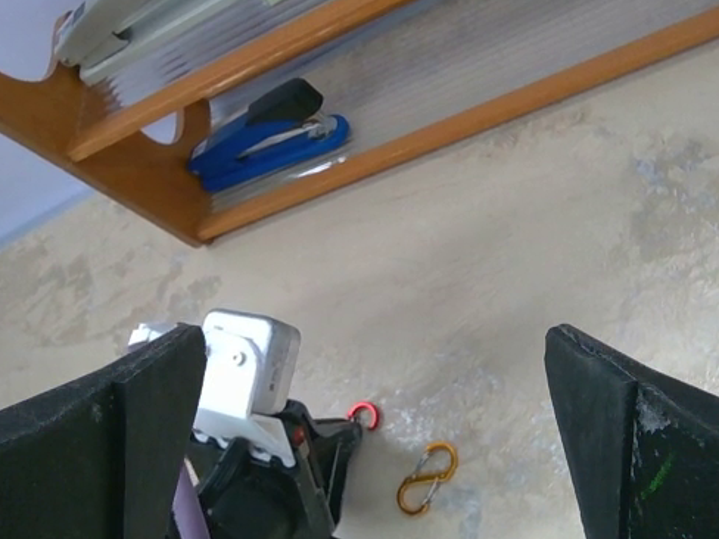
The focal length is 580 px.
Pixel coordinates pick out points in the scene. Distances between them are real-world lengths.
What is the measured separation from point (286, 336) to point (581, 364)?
160mm

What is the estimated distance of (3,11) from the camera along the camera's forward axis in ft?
1.634

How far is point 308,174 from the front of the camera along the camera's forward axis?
1.602 ft

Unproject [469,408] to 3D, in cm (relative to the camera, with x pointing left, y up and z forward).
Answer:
(-7.2, -9.1, 37.7)

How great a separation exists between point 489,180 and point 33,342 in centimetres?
48.7

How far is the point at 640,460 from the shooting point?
95 mm

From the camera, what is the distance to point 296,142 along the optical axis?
509 millimetres

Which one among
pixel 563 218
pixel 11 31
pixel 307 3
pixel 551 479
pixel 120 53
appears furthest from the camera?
pixel 11 31

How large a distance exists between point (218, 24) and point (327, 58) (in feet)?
0.584

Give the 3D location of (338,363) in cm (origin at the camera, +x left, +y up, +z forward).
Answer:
(1.6, -7.0, 43.3)

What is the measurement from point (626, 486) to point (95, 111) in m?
0.439

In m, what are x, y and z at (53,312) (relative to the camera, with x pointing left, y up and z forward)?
(0.316, -0.045, 0.605)

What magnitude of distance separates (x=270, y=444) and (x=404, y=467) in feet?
0.490

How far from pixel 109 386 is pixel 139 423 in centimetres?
1.2

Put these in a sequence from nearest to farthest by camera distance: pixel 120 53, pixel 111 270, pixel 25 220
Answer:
1. pixel 120 53
2. pixel 111 270
3. pixel 25 220

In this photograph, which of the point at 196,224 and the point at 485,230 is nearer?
the point at 485,230

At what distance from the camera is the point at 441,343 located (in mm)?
403

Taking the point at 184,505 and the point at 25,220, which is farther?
the point at 25,220

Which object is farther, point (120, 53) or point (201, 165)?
point (201, 165)

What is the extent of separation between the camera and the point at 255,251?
1.682 ft

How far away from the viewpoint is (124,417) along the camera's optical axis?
0.340ft

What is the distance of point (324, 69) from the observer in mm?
559

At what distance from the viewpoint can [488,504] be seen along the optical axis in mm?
349
